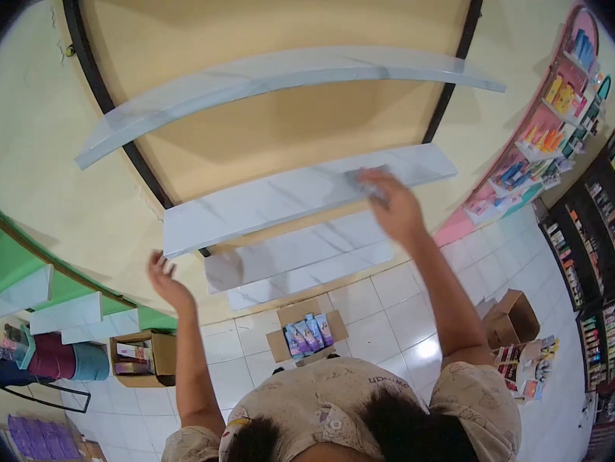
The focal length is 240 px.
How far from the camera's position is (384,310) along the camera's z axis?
136.0 centimetres

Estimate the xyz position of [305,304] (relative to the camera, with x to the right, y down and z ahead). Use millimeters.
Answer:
(-11, 378, 1180)

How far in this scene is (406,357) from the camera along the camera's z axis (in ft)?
3.880

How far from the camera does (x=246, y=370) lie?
3.801 feet

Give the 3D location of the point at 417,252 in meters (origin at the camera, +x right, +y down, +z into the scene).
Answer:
(0.172, 0.033, 0.340)

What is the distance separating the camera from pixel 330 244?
24.27 inches

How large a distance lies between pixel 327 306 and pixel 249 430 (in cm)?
105.9

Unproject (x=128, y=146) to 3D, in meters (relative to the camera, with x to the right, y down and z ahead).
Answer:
(-0.274, -0.132, 0.269)

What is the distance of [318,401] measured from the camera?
0.227 metres

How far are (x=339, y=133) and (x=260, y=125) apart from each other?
149 millimetres

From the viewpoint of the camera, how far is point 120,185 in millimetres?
315

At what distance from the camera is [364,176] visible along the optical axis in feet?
1.270

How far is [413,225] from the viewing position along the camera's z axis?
1.125 ft

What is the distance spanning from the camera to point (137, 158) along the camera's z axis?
29.8 centimetres

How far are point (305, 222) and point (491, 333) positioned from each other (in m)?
1.378
